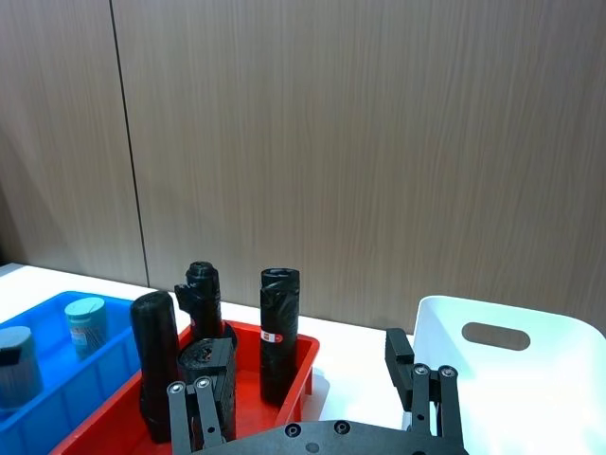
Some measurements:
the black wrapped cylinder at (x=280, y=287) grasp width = 4 cm.
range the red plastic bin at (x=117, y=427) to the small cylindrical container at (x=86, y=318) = 18 cm.
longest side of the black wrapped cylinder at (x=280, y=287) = 17 cm.
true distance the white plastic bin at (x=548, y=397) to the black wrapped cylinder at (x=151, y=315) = 48 cm.
